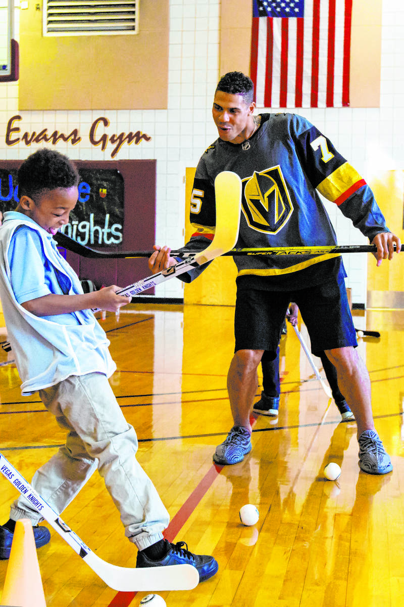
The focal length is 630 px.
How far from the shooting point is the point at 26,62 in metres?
9.66

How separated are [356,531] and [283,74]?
318 inches

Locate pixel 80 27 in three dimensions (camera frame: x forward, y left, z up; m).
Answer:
(9.48, 1.84, 4.15)

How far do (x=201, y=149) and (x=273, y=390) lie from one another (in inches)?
262

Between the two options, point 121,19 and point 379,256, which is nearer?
point 379,256

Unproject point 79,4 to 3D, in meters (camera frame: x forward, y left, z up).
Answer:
(9.43, 1.83, 4.46)

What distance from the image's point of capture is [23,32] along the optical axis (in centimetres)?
965

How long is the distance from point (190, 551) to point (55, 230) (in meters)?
0.98

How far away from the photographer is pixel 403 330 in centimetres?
714

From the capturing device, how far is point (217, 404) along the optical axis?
144 inches

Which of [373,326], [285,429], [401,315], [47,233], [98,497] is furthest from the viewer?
[401,315]

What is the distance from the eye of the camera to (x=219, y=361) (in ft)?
16.8

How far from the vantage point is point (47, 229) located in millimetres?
1690

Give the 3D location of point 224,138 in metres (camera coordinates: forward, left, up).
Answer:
(2.52, -0.09, 0.66)

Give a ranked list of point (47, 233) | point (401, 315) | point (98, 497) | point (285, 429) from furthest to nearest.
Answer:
1. point (401, 315)
2. point (285, 429)
3. point (98, 497)
4. point (47, 233)

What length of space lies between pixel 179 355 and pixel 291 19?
5.90 m

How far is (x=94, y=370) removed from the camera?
5.27 feet

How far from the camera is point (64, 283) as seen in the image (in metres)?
1.68

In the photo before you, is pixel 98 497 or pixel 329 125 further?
pixel 329 125

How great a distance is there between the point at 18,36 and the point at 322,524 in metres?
9.64

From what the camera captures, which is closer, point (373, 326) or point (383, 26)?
point (373, 326)

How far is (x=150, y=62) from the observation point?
9383 millimetres

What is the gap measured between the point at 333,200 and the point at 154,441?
1348mm
